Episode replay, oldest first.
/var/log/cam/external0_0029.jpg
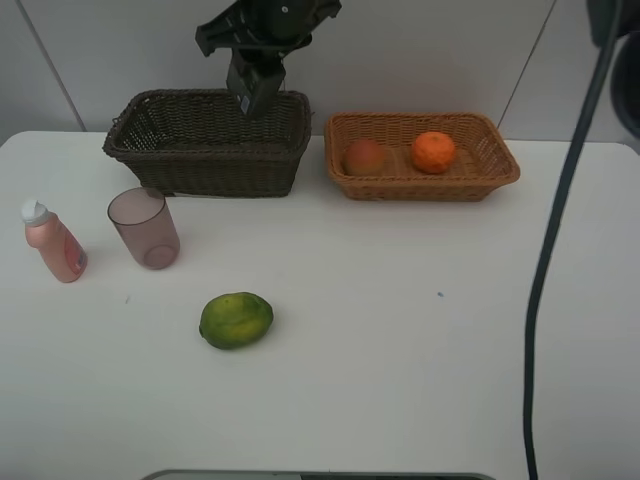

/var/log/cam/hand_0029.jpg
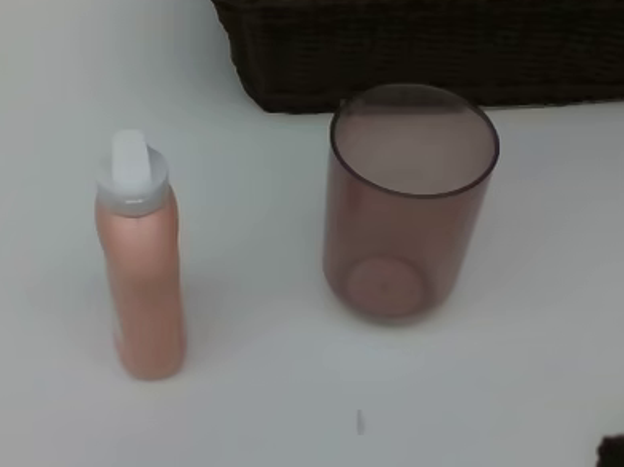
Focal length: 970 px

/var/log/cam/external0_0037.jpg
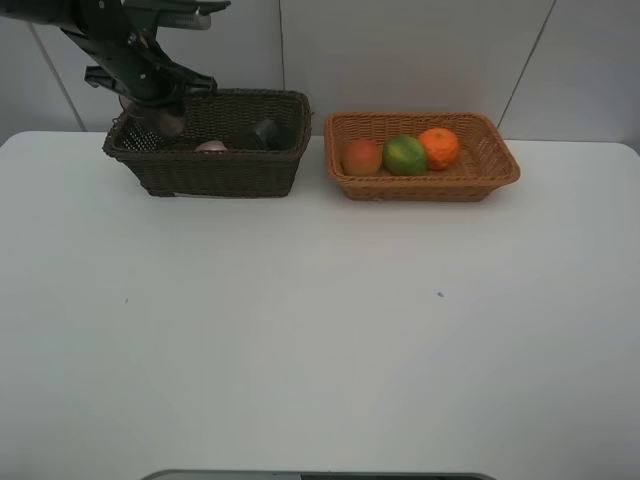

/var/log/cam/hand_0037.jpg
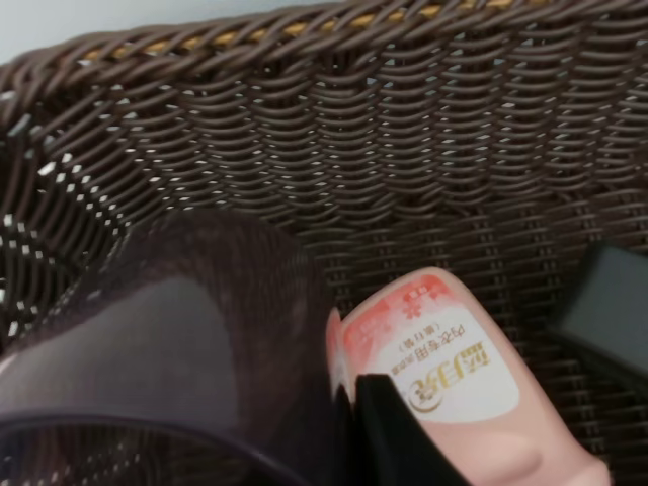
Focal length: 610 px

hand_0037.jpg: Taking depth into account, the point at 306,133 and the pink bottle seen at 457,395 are 10.0 cm apart.
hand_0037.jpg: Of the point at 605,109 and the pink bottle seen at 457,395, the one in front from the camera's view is the pink bottle seen at 457,395.
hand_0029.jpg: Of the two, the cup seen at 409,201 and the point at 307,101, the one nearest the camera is the cup seen at 409,201.
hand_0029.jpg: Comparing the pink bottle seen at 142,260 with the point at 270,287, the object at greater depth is the point at 270,287.
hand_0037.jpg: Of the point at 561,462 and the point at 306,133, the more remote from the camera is the point at 306,133.
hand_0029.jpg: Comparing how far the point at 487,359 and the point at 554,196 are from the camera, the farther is the point at 554,196.
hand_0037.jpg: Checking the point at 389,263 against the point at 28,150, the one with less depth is the point at 28,150.
